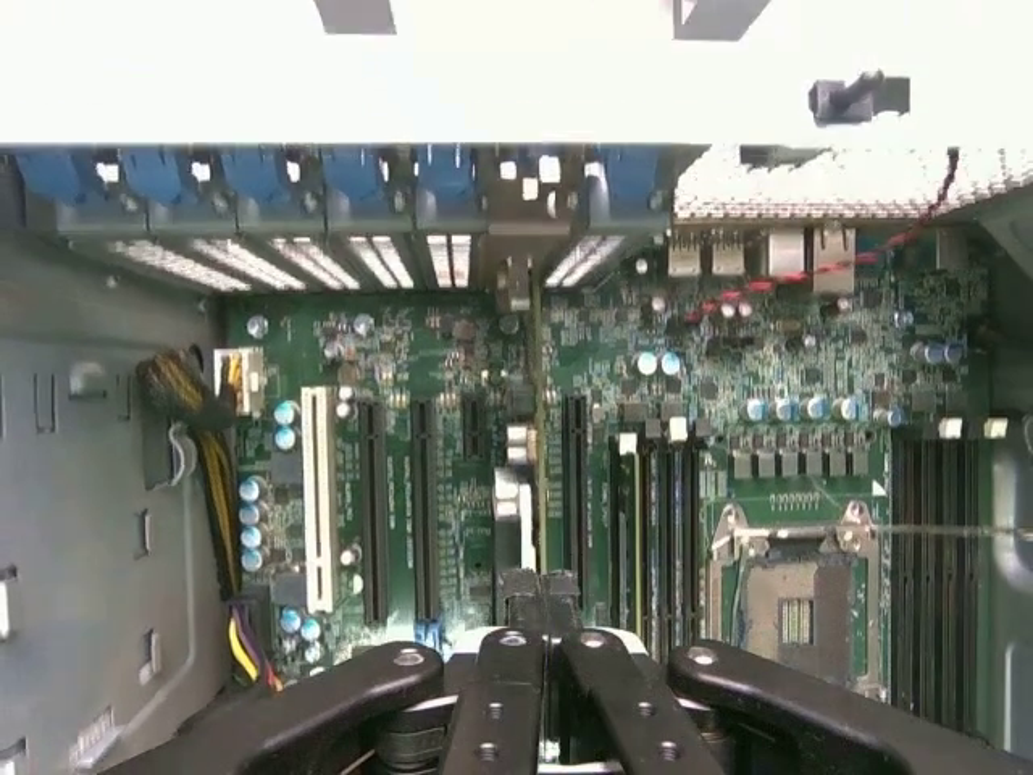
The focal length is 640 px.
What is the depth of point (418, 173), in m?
0.137
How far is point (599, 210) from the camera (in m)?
0.152
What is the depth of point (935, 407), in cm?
27.1
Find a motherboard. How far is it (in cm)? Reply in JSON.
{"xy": [686, 443], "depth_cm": 25.5}
